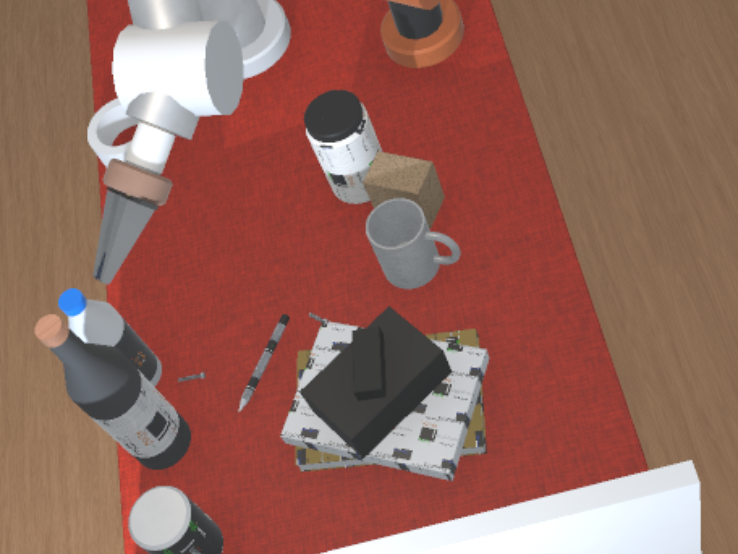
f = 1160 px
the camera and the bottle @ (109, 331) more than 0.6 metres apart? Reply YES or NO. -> YES.
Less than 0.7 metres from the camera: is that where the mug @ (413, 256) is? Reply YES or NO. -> NO.
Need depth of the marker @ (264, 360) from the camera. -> 1.43 metres.
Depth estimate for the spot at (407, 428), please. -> 1.29 metres.
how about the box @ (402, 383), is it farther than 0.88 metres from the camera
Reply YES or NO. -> YES.
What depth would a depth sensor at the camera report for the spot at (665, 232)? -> 2.10 metres.
